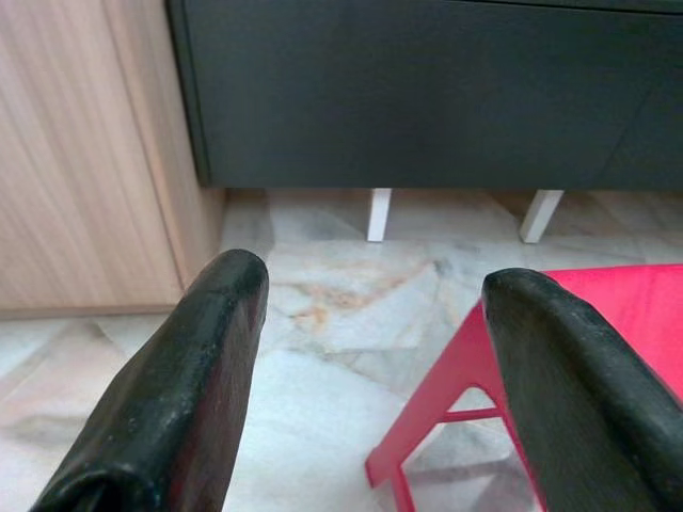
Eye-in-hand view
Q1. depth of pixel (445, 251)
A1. The depth is 1.060 m.

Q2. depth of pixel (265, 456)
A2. The depth is 0.674 m.

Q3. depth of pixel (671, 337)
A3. The depth is 0.316 m.

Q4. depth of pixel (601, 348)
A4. The depth is 0.066 m.

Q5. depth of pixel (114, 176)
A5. The depth is 0.573 m.

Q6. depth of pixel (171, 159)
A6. The depth is 0.624 m.

